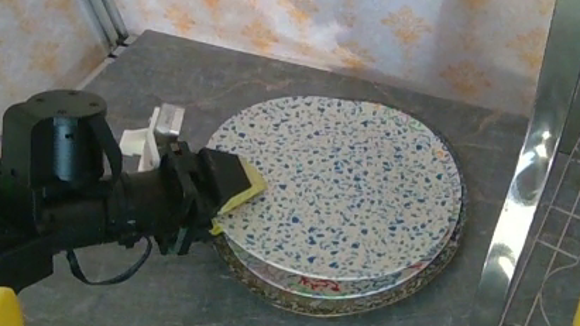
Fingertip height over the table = 0.405 m
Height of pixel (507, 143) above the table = 0.000 m
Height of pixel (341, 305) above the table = 0.024 m
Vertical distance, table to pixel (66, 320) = 0.000 m
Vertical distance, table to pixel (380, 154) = 0.028 m
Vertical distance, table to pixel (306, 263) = 0.036 m
